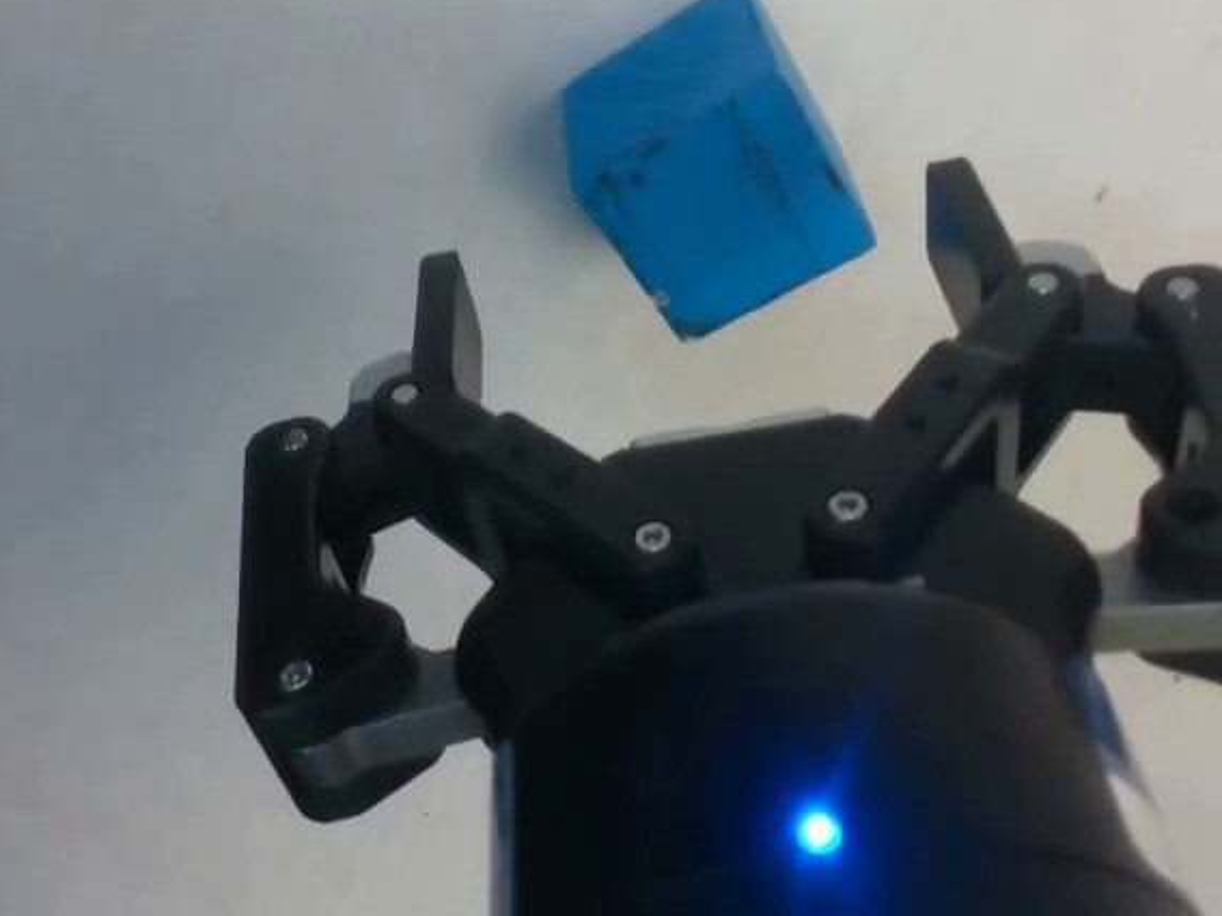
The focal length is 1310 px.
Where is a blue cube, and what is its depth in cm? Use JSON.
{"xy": [707, 160], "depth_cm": 27.0}
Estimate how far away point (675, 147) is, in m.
0.269
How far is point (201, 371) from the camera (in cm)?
37.1
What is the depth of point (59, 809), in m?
0.492
